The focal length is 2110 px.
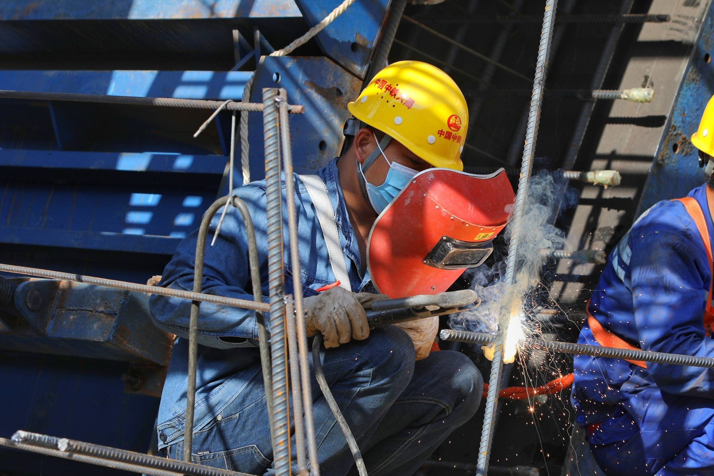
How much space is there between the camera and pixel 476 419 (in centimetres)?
824

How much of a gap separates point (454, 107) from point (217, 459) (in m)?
1.27

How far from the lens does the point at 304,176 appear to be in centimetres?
601

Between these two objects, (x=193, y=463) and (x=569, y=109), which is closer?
(x=193, y=463)

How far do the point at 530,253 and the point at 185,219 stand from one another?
163 cm

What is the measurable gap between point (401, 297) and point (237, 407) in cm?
59

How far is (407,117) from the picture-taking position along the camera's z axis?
606cm

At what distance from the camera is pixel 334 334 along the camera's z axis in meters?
5.11

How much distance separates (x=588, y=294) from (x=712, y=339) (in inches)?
76.1

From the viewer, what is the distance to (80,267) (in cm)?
786

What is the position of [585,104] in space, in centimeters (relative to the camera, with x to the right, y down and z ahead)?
(101, -59, 926)

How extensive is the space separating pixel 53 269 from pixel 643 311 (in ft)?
8.39

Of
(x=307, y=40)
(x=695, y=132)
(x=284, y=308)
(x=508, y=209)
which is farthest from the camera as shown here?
(x=695, y=132)

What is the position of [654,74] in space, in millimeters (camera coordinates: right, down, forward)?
(1258, -692, 8898)

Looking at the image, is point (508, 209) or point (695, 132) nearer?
point (508, 209)

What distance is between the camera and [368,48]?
24.8 feet

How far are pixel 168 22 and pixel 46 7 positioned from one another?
0.61 m

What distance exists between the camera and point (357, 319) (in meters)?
5.12

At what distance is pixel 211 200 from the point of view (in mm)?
7434

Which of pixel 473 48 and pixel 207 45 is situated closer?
pixel 207 45

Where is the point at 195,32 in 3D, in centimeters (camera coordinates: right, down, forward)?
(-57, -73, 751)

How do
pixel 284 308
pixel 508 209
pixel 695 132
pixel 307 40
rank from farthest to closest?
pixel 695 132 → pixel 307 40 → pixel 508 209 → pixel 284 308

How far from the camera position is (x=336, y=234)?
5.95 meters
